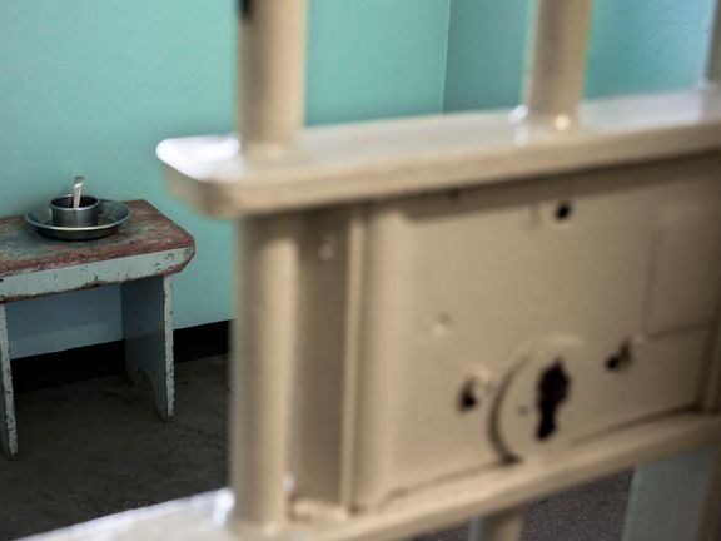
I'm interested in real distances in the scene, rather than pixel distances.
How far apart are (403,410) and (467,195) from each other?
0.11m

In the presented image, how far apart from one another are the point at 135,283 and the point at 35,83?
60cm

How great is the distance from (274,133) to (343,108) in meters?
2.69

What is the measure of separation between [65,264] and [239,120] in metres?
2.05

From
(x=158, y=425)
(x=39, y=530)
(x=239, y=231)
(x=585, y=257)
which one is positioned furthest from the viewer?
(x=158, y=425)

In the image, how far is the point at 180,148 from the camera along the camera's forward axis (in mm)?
440

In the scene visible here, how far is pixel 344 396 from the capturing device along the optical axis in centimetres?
48

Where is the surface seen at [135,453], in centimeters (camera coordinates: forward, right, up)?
(253, -58, -47)

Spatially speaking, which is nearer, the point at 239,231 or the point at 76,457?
the point at 239,231

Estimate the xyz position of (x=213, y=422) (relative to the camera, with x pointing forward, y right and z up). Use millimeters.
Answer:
(2700, -405, -419)

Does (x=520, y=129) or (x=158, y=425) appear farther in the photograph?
(x=158, y=425)

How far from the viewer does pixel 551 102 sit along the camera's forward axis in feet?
1.69

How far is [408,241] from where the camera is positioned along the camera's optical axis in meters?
0.47

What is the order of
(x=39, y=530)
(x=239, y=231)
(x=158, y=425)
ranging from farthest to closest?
(x=158, y=425) > (x=39, y=530) > (x=239, y=231)

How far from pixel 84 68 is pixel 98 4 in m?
0.17

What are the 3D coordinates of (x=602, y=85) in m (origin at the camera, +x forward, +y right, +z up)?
(2.61, 0.63, 0.48)

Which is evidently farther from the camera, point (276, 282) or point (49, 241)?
point (49, 241)

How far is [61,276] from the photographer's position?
2387 millimetres

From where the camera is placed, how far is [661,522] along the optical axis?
2.26ft

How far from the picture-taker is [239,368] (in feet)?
1.53

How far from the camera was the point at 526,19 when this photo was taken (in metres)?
2.90

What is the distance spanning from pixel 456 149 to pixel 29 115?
2.37 metres

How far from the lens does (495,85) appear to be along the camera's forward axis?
307 cm
